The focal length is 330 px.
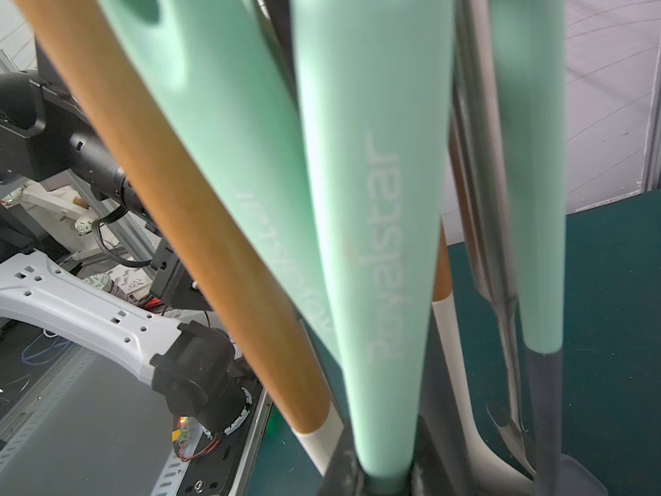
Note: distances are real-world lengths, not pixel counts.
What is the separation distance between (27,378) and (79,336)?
1.939 feet

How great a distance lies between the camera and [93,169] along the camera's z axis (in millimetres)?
264

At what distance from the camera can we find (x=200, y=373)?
0.412 m

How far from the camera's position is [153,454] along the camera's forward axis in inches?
20.40

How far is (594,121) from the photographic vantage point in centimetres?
49.9

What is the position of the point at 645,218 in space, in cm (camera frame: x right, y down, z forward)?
(54.9, -4.8, 48.9)

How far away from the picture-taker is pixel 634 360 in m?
0.334

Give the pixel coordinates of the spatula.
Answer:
(372, 268)

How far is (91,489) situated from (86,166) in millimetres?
477

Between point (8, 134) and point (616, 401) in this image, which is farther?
point (616, 401)

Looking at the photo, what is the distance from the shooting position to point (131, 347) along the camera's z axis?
16.00 inches

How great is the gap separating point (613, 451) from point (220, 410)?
0.455 metres

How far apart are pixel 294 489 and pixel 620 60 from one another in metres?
0.741

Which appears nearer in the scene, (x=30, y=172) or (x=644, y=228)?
(x=30, y=172)

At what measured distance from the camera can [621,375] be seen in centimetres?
32.9

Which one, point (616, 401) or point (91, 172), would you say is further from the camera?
point (616, 401)

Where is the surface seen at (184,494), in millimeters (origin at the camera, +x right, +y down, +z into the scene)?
(-177, 288, 440)

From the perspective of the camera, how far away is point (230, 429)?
475mm
